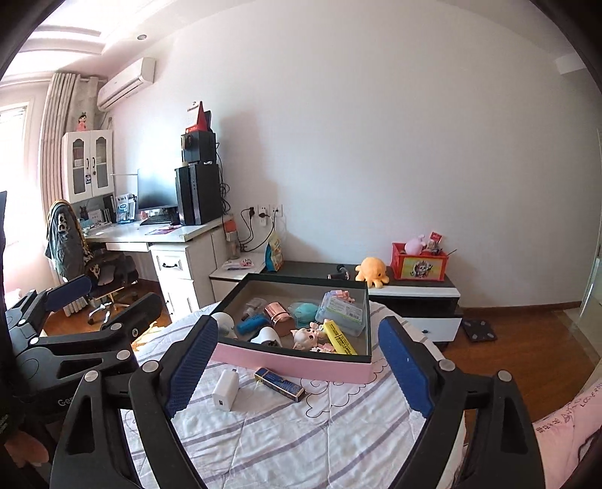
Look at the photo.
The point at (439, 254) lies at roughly 4 feet from the camera.
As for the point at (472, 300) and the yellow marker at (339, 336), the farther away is the point at (472, 300).
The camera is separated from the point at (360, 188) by 4 feet.
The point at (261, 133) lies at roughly 4 feet from the camera.
